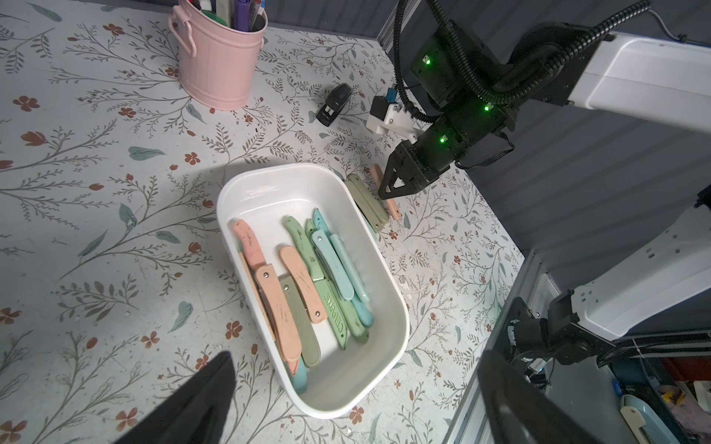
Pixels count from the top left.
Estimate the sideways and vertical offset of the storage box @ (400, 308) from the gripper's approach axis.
right 5.7 centimetres and down 14.1 centimetres
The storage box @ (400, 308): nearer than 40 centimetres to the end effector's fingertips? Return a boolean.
true
